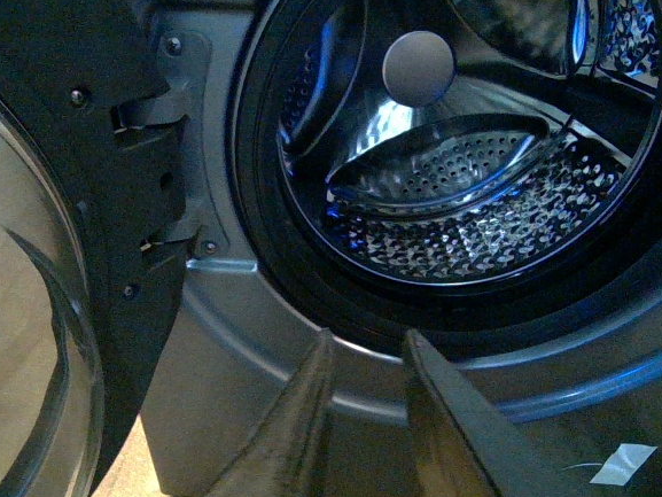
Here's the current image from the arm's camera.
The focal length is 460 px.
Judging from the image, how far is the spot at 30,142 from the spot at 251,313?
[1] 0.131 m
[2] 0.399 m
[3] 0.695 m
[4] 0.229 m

[4] 0.229 m

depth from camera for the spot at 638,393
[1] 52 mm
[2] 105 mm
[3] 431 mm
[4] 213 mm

[3] 431 mm

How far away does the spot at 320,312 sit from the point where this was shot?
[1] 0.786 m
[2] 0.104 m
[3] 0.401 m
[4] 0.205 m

[3] 0.401 m

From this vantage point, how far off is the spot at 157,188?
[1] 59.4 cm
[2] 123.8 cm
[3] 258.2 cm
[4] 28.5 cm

[4] 28.5 cm

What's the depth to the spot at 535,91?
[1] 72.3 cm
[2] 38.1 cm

[1] 72.3 cm

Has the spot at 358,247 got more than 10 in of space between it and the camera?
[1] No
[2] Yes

[2] Yes

